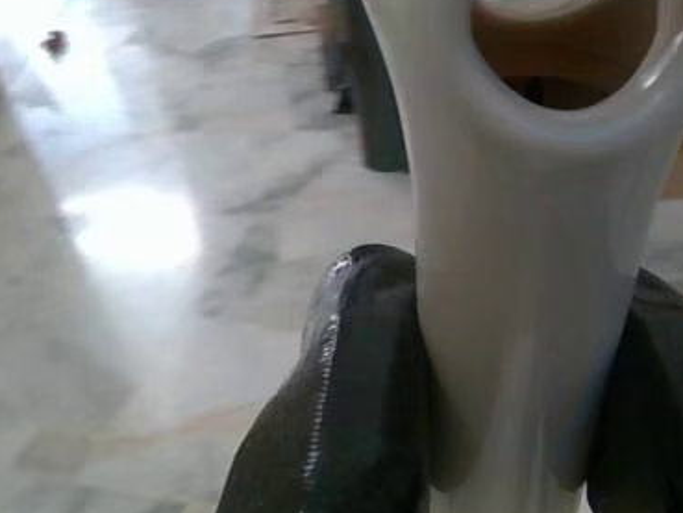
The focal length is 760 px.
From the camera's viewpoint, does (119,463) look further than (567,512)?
Yes

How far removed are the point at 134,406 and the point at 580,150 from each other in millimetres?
1037

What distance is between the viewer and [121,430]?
3.285ft

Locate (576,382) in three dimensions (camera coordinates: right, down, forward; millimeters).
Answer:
(23, 12, 71)

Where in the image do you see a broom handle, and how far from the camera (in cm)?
[537,163], 5.6 cm

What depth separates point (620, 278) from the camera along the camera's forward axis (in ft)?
0.21

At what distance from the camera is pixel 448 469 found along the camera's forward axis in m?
0.08

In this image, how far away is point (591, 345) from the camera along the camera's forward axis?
0.223 feet

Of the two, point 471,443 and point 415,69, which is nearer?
point 415,69

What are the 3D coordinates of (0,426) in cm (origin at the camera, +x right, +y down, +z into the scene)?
(-43.0, 21.7, 103.8)

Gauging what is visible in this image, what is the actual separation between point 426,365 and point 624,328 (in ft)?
0.07

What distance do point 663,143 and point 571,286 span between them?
0.01m

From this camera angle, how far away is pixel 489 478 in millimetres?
81

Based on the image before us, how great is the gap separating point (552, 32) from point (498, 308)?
0.083 feet

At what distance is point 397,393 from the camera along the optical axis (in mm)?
67

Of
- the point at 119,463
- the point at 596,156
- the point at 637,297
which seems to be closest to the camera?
the point at 596,156

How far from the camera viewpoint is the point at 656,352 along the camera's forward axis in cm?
6.9

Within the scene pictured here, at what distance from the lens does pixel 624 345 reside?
74mm
